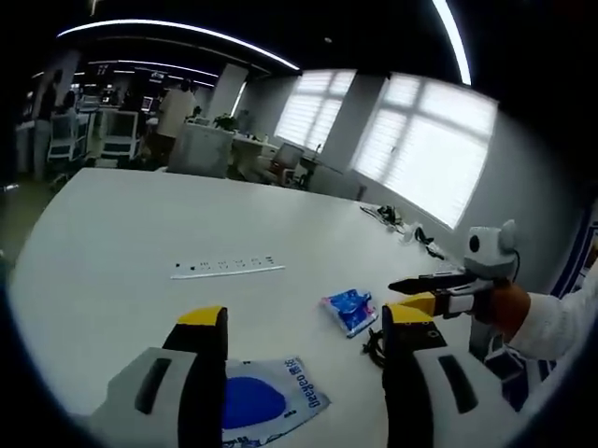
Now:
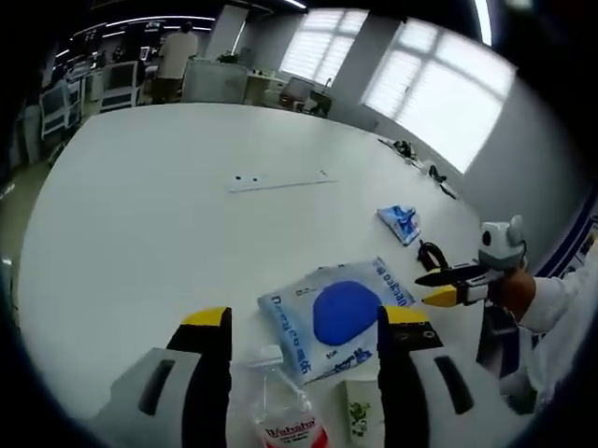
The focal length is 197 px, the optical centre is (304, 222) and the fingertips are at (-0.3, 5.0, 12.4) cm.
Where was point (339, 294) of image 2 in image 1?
[239, 388]
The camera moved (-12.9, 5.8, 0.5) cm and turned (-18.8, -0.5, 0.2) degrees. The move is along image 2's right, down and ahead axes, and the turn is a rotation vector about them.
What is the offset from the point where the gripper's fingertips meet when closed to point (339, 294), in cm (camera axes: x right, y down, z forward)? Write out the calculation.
In image 1: (239, 388)
Lens distortion: too large to triangulate
Estimated depth ≈ 23.8 cm
Right of the camera ≈ 4.5 cm
Down from the camera ≈ 9.3 cm
Offset = (right, down, depth) − fingertips = (4.5, 9.3, 23.8) − (-0.3, 5.0, 12.4) = (4.8, 4.3, 11.4) cm
Between the fingers? no
